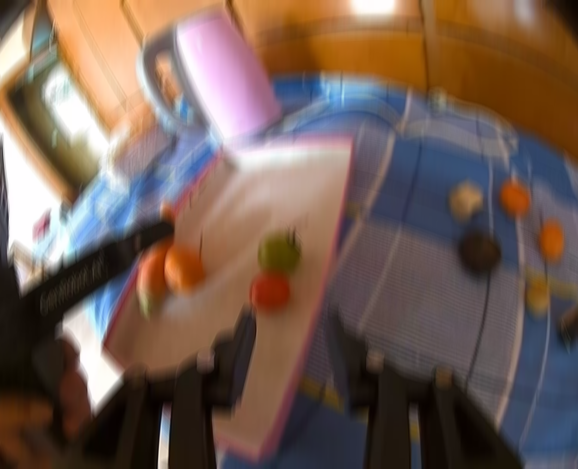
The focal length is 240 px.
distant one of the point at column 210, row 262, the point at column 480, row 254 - The point at column 210, row 262.
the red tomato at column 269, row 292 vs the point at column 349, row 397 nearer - The point at column 349, row 397.
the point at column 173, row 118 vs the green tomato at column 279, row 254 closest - The green tomato at column 279, row 254.
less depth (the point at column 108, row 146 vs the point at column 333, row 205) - The point at column 333, row 205.
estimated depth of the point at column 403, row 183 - 9.1 in.
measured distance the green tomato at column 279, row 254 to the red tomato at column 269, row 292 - 1.2 in.
